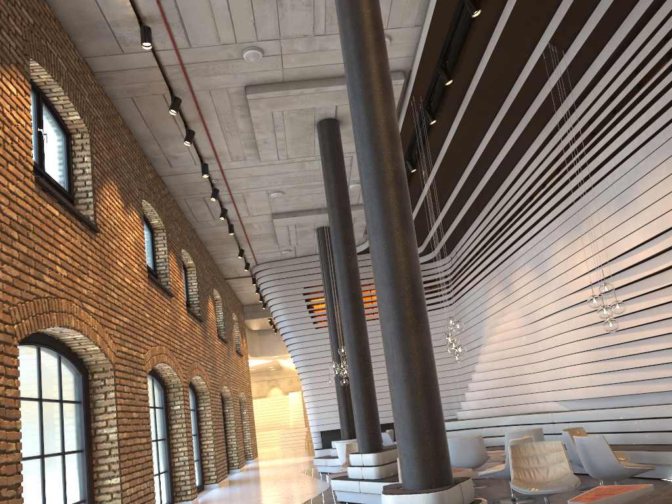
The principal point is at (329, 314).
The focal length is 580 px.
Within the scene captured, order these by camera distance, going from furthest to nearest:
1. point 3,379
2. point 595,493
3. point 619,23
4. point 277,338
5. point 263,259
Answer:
1. point 277,338
2. point 263,259
3. point 619,23
4. point 595,493
5. point 3,379

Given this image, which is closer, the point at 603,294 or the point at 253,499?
the point at 603,294

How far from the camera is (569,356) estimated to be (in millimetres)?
9296

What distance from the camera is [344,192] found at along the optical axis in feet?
30.1

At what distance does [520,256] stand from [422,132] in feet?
9.60

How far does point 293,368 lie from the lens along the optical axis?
125ft

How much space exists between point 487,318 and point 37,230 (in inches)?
396

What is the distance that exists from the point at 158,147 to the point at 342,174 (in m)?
3.27

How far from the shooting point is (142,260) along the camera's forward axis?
903 cm

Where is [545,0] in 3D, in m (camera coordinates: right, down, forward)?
(2.53, -3.69, 6.80)

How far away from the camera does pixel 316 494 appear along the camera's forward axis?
10.0m

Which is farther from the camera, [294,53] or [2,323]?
[294,53]

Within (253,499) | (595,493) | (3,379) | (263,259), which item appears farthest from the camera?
(263,259)

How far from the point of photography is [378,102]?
4.60m

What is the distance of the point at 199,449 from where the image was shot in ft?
43.7

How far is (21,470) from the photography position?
183 inches

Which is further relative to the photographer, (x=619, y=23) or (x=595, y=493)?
(x=619, y=23)

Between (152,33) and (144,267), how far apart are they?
345 centimetres

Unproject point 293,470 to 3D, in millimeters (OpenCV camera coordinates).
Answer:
(-965, 4160, 15403)

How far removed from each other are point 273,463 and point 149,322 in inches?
441

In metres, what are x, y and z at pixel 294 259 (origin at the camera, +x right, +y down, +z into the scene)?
(-1.06, -1.67, 17.58)

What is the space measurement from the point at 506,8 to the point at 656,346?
15.4 ft

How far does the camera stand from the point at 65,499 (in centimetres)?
622
